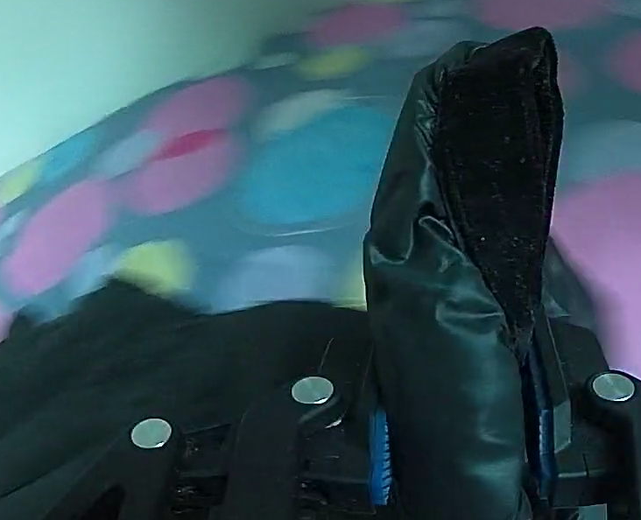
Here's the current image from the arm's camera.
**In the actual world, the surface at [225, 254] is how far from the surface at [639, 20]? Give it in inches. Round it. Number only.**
18

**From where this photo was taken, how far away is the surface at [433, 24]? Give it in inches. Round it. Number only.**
22

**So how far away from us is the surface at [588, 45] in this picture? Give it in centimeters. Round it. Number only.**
43

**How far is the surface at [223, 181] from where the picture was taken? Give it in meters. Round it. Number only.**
0.47

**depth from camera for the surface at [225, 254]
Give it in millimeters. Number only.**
407

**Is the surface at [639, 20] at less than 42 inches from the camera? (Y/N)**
Y

